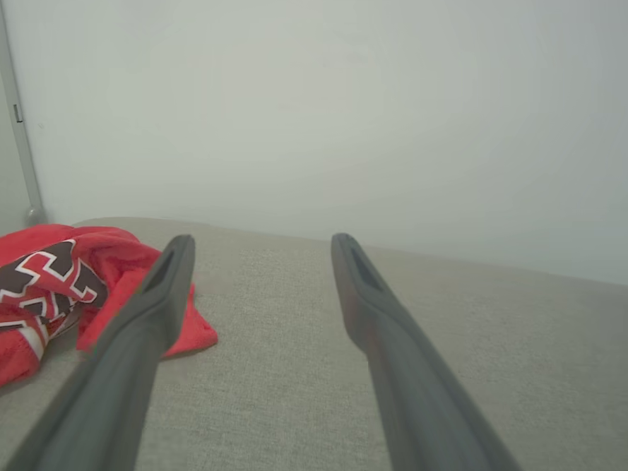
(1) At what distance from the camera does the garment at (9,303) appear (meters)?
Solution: approximately 0.209 meters
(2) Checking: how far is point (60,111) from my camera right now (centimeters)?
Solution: approximately 63.4 centimeters
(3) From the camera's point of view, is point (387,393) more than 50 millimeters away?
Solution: yes
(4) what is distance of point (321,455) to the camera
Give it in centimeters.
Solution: approximately 22.7 centimeters
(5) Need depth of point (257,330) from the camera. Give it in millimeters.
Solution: approximately 312 millimeters
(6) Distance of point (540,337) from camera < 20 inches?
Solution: yes
